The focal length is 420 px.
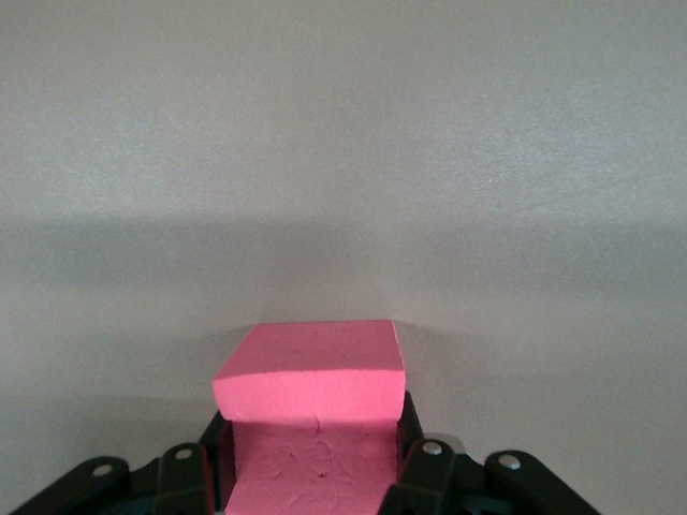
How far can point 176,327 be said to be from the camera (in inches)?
7.41

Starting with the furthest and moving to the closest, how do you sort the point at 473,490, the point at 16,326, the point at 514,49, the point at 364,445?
the point at 16,326
the point at 514,49
the point at 364,445
the point at 473,490

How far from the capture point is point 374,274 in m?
0.183

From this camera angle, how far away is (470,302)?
18.4 cm

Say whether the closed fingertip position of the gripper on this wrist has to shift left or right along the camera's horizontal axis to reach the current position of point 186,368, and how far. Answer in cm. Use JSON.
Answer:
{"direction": "left", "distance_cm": 6.3}

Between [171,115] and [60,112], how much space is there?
0.049 m

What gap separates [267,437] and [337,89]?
0.449 feet

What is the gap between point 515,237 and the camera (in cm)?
18.0

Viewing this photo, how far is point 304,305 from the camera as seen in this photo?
18.6cm

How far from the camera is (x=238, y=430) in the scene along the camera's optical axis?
5.32 inches

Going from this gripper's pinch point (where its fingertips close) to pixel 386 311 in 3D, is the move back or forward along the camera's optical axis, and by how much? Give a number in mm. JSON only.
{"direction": "forward", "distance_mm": 22}

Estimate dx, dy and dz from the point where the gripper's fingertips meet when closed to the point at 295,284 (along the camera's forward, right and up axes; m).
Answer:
(0.021, -0.011, 0.048)

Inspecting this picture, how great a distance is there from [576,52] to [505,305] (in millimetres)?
110

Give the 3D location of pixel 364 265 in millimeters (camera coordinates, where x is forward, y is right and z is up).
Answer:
(183, 8, -3)

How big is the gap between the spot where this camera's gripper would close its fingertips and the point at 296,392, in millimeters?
38

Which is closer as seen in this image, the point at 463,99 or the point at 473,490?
the point at 473,490

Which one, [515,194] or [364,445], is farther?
[515,194]

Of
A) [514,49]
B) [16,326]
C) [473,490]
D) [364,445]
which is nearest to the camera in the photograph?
[473,490]

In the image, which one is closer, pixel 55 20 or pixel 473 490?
pixel 473 490

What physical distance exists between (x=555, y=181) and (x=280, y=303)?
130 millimetres

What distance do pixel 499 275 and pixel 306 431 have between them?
0.106m

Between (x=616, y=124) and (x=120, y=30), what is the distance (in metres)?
0.212

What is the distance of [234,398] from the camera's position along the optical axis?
5.17 inches

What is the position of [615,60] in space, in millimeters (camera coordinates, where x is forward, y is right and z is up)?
(170, 111, 82)

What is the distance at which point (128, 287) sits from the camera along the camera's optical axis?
18.7cm

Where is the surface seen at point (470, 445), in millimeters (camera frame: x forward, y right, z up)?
(192, 58, -87)

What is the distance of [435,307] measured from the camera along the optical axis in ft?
0.605
